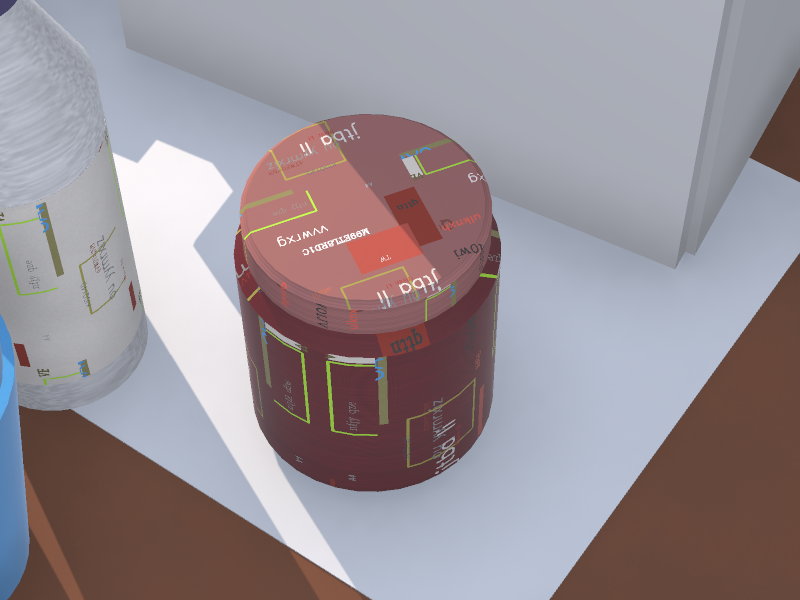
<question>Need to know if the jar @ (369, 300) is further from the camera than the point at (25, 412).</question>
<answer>No</answer>
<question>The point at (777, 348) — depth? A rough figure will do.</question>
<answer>Approx. 60cm</answer>
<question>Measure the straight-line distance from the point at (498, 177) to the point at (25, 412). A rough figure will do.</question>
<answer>Approx. 18cm</answer>
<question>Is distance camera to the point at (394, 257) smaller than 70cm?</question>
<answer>Yes</answer>
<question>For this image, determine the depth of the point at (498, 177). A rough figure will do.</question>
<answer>Approx. 63cm</answer>
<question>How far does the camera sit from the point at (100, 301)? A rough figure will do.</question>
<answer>Approx. 55cm</answer>
